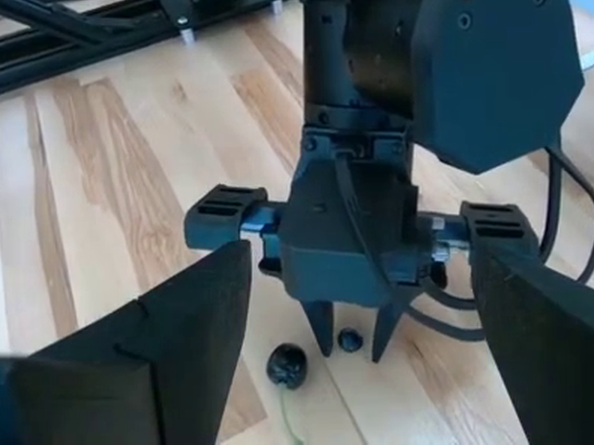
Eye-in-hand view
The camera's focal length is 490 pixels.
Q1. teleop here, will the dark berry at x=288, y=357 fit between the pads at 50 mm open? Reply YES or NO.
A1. YES

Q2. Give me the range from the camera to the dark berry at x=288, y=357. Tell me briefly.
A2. Maybe 281 mm.

